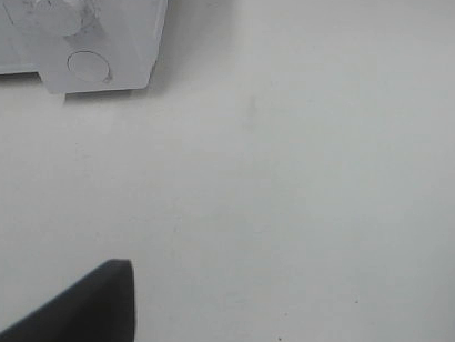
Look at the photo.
| gripper opening for the round button @ (88, 64) | 3.5 cm |
| viewer distance to the round button @ (88, 64) | 49.5 cm |
